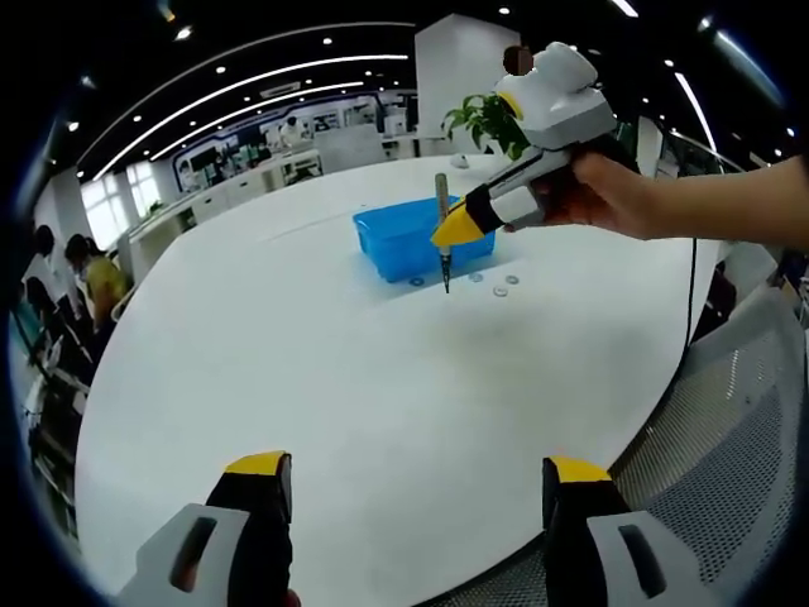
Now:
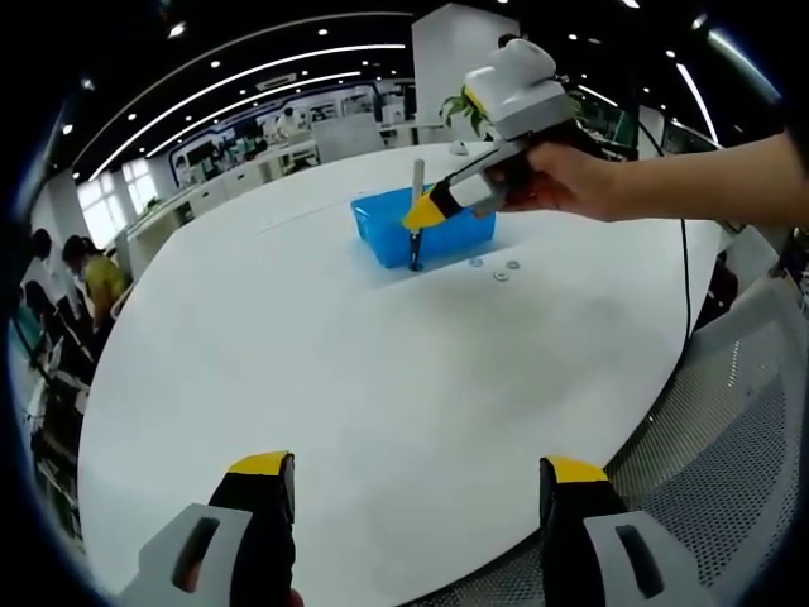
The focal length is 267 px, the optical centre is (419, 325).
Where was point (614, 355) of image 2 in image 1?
[612, 368]
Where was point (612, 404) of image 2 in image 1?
[609, 415]
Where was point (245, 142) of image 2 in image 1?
[249, 149]
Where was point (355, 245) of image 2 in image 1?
[357, 259]
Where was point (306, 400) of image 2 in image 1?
[309, 409]
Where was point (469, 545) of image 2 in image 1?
[468, 552]
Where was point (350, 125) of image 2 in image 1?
[353, 136]
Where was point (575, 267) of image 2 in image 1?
[574, 281]
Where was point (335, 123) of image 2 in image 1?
[338, 133]
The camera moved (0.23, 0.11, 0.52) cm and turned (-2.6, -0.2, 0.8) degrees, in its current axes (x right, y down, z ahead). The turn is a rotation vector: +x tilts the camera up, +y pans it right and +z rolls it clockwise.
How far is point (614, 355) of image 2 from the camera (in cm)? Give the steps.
In image 1: (612, 368)
Lens distortion: too large to triangulate
Depth by eye ≈ 19.5 cm
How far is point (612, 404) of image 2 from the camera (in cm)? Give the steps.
In image 1: (609, 415)
Lens distortion: too large to triangulate
Depth by eye ≈ 16.4 cm
